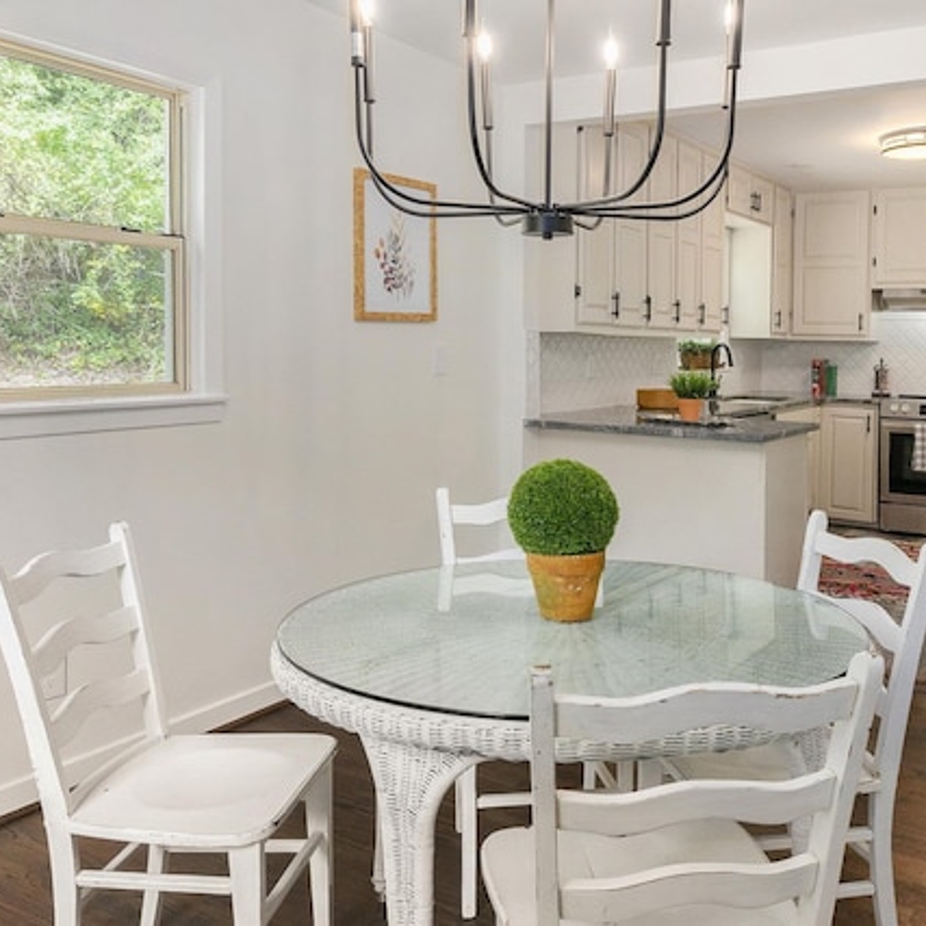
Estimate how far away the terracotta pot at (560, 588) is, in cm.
194.9
